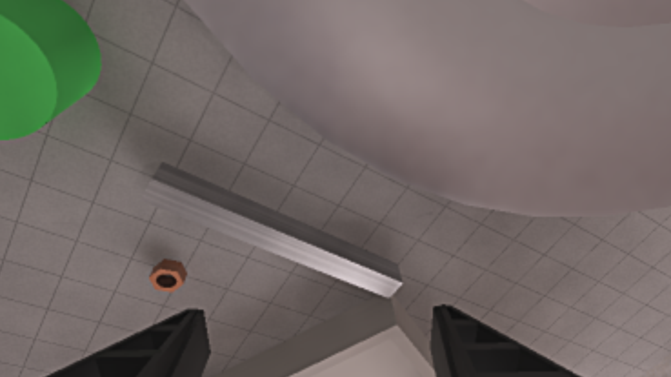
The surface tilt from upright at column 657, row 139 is 77°.
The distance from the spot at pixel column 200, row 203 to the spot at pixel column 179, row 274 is 3.4 centimeters.
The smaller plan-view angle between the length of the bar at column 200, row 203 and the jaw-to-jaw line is 33°.
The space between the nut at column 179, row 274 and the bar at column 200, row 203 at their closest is 2.5 centimeters.
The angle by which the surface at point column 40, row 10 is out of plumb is 0°.
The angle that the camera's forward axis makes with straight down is 34°.
